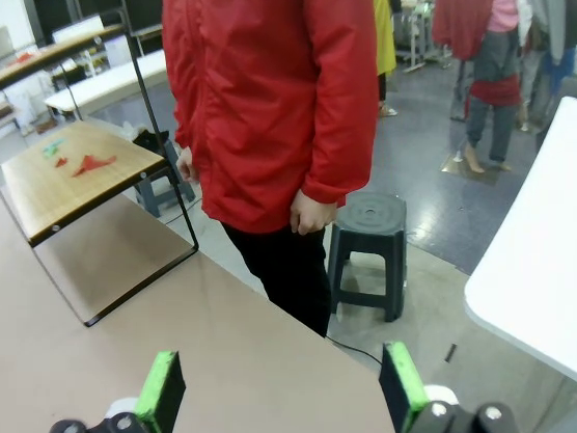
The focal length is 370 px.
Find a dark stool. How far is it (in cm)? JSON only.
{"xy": [371, 225], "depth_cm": 126.5}
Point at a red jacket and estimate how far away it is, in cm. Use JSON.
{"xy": [271, 68], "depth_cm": 50.5}
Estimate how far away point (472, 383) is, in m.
1.106
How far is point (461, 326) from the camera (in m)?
1.296
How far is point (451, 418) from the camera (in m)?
0.087
